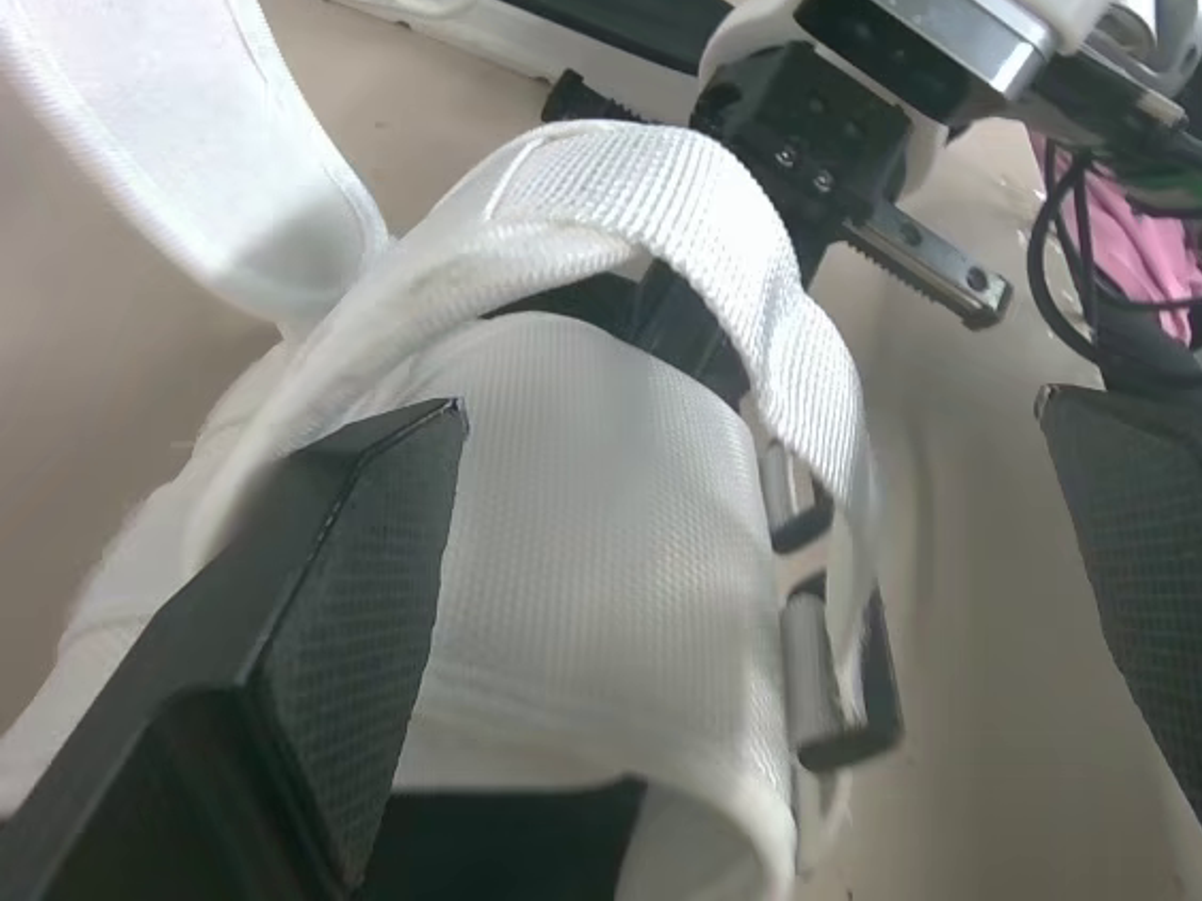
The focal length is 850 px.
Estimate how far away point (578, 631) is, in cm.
10.7
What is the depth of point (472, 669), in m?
0.101
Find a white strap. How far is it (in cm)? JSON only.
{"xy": [139, 50], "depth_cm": 11.3}
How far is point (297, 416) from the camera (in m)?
0.086
